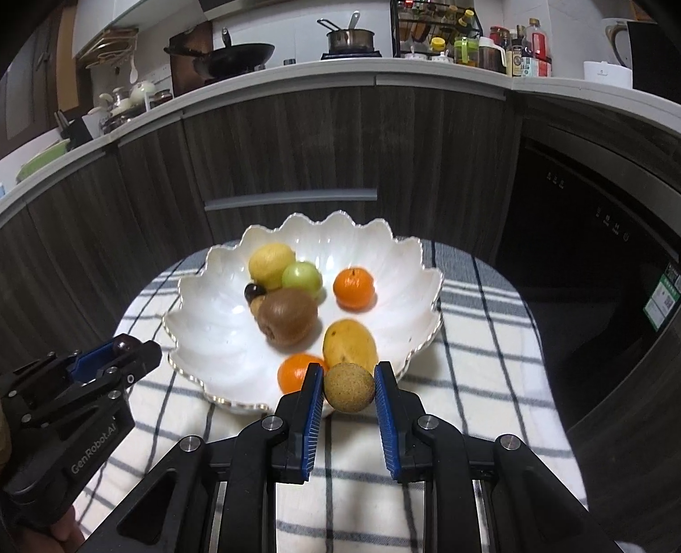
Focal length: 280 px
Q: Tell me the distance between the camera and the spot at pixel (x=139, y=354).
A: 5.1 inches, roughly.
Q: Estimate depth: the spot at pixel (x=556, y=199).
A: Looks like 17.4 inches.
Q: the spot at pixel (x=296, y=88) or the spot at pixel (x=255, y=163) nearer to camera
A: The nearer one is the spot at pixel (x=296, y=88).
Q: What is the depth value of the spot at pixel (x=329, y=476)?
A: Around 6.9 inches.
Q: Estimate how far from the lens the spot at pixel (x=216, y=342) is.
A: Around 10.9 inches.
